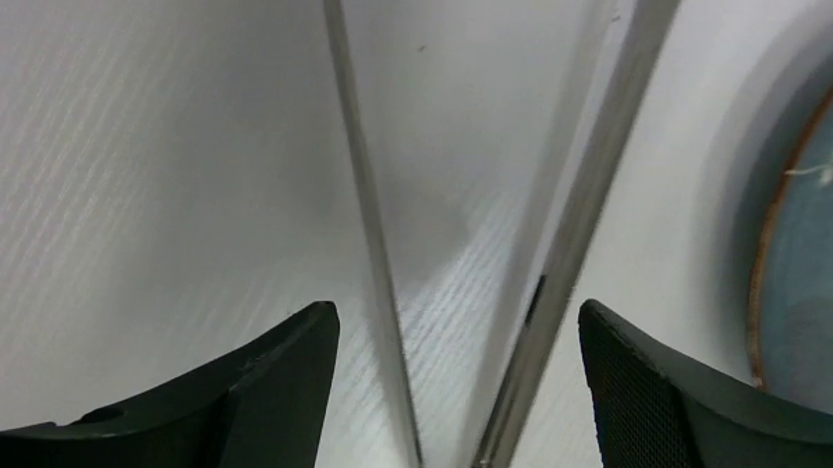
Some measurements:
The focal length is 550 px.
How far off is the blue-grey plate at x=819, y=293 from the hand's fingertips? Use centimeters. about 17.8 cm
